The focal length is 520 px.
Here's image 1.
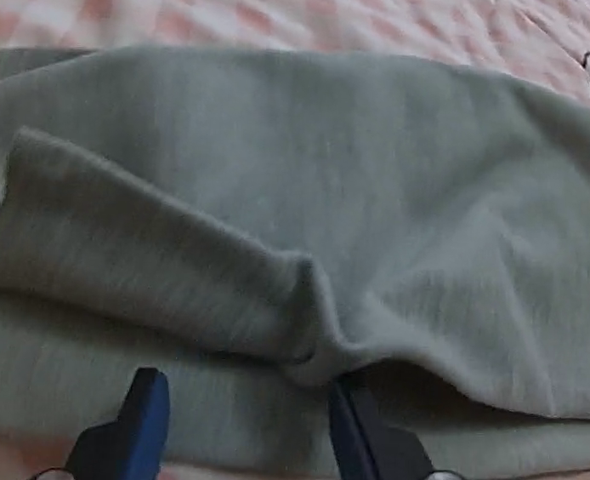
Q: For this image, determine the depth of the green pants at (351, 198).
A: 18.1 cm.
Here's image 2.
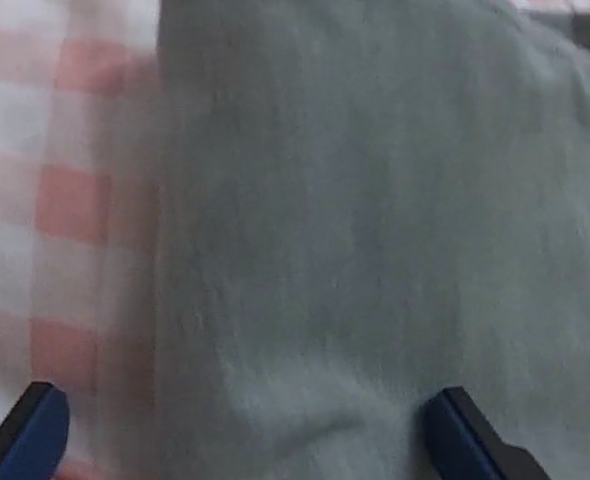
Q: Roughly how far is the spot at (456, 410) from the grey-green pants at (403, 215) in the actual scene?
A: 4.0 cm.
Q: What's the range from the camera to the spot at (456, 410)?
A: 9.6 cm.
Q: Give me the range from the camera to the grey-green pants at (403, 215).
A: 10.4 cm.
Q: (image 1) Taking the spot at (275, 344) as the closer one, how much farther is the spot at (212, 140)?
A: 3.2 cm.
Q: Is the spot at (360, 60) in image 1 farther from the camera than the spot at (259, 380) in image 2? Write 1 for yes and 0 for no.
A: 1
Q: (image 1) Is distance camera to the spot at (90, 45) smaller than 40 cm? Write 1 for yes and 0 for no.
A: 1
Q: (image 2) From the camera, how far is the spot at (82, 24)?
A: 11.7 cm.
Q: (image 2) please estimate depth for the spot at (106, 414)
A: 9.7 cm.
